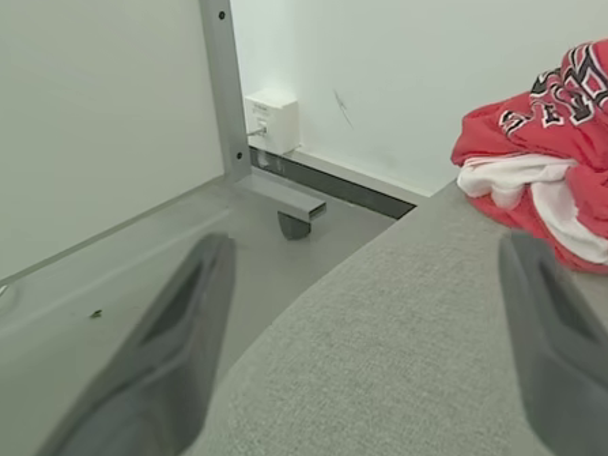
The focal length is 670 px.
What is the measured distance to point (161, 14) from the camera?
0.895m

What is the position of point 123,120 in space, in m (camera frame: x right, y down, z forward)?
(-0.240, -0.145, 0.907)

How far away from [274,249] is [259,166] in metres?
0.237

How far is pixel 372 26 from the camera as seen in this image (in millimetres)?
944

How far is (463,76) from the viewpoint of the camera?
0.873m

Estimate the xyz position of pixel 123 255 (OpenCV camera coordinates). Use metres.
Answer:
(-0.275, 0.041, 1.040)

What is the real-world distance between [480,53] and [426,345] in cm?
61.8

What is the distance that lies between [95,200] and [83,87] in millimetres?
154

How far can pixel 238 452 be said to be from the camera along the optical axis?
0.312 metres

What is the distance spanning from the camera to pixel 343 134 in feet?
3.472

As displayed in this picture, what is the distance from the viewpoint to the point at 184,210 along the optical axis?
1.090 m

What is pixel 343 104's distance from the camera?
1.034 metres

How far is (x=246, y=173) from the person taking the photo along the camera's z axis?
3.538ft

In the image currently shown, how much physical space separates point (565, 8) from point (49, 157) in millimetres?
652

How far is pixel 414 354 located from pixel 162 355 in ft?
0.816

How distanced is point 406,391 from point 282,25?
86.4 cm

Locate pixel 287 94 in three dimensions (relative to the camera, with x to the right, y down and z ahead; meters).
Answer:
(-0.025, -0.223, 1.108)

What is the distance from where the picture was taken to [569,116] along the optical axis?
0.386m
